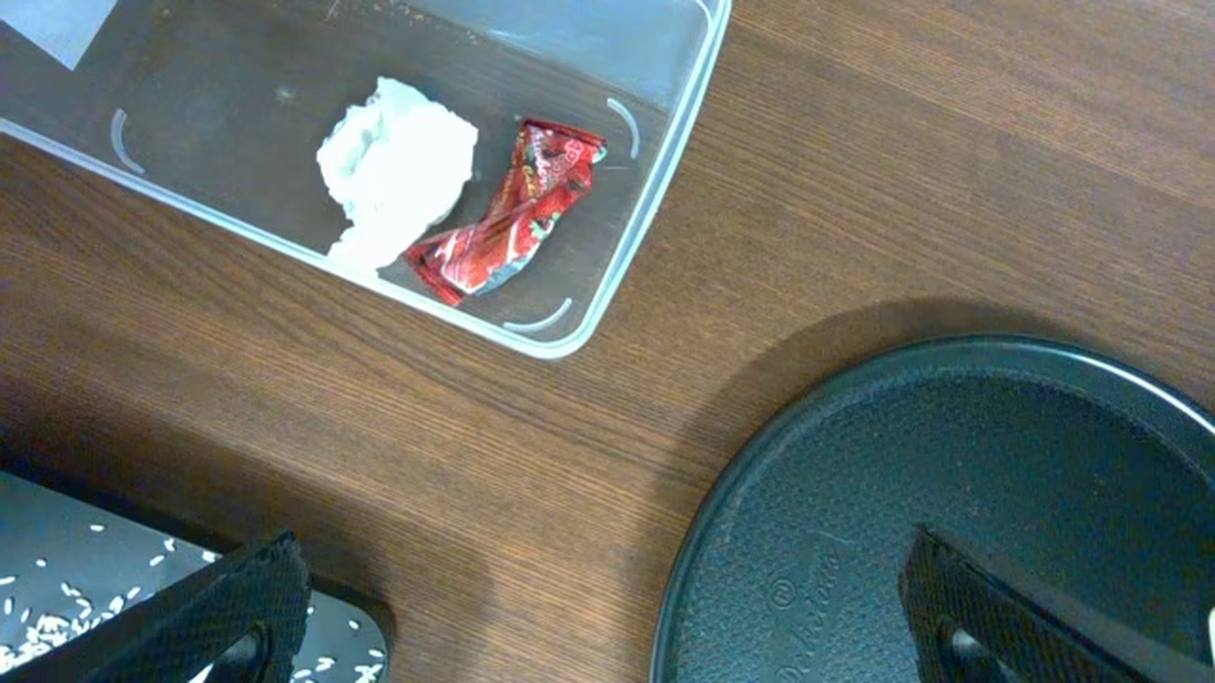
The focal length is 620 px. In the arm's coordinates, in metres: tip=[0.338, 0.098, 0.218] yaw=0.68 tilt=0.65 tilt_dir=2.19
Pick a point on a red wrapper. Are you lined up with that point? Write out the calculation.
Red wrapper: at (469, 257)
Spot straight below the gripper: (586, 494)
Error right in the picture ≈ -0.058 m
Error up in the picture ≈ 0.113 m
Picture right, in the arm's axes = (cos(yaw), sin(yaw)) = (cos(0.68), sin(0.68)) = (0.778, 0.629)
Picture up, in the arm's axes = (-sin(yaw), cos(yaw)) = (-0.629, 0.778)
Move = error right · picture right + error up · picture up = -0.058 · (0.778, 0.629) + 0.113 · (-0.629, 0.778) = (-0.116, 0.051) m
Goal = tip + move = (0.338, 0.098) + (-0.116, 0.051) = (0.222, 0.149) m
Distance to move = √((-0.116)² + 0.051²) = 0.127 m
Lined up (within 0.02 m)? 0.127 ≥ 0.02, so no
